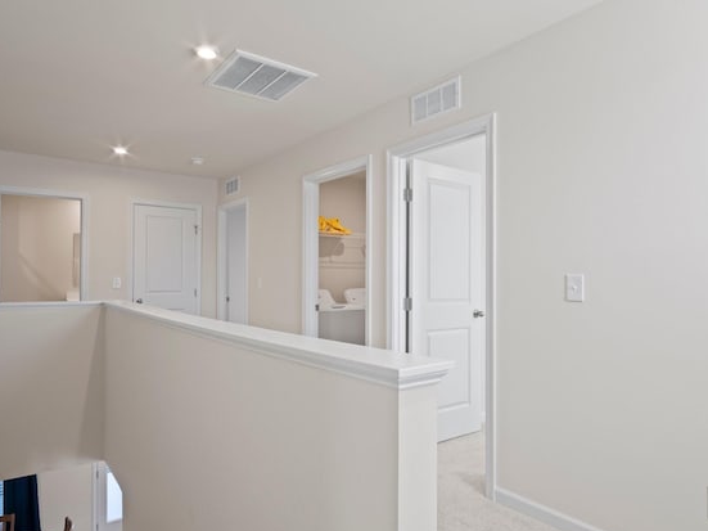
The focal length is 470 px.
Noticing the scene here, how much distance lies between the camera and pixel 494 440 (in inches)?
99.9

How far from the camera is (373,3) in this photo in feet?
7.05

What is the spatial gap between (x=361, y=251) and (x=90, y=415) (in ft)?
10.3

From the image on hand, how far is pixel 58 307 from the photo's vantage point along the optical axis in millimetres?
3893

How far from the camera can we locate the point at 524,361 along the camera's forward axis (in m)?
2.42

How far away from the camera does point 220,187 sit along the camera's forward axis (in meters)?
5.98

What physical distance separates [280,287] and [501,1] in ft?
10.3

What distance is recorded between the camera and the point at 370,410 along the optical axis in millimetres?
1239

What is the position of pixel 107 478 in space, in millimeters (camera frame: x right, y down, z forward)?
(-3486, 3012, 6639)

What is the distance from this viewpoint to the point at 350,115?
3.60m

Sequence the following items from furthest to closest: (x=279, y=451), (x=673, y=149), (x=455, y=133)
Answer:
(x=455, y=133) → (x=673, y=149) → (x=279, y=451)

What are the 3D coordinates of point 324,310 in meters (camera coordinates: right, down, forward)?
(-0.29, 0.44, 4.65)

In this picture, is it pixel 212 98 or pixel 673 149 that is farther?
pixel 212 98

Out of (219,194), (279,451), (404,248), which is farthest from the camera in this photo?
(219,194)

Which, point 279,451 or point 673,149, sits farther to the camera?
point 673,149

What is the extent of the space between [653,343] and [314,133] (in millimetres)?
2993

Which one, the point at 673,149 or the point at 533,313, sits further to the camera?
the point at 533,313

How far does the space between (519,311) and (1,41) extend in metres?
3.07

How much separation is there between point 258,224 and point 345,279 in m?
1.18

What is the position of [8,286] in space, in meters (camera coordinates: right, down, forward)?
(-4.56, 0.27, 6.17)

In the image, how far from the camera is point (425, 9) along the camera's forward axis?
2.20m

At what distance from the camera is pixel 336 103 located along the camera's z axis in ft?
11.1

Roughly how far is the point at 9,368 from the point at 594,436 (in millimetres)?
4159
